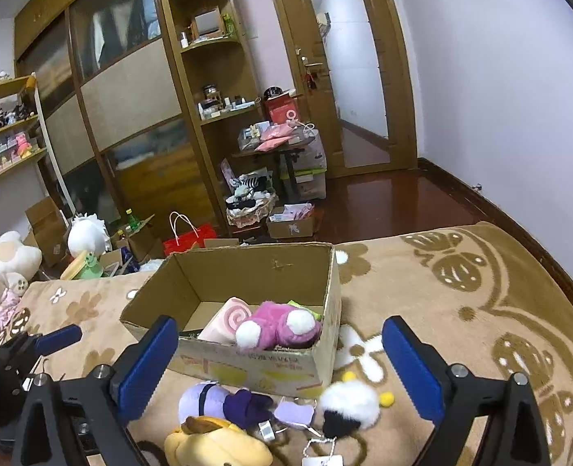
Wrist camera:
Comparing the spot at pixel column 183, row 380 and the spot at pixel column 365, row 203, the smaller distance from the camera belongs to the spot at pixel column 183, row 380.
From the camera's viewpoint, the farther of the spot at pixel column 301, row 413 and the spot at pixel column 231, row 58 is the spot at pixel column 231, row 58.
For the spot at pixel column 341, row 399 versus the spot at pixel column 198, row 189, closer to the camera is the spot at pixel column 341, row 399.
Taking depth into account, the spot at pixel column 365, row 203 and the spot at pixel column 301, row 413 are 1.51 meters apart.
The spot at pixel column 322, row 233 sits 1.37 meters from the camera.
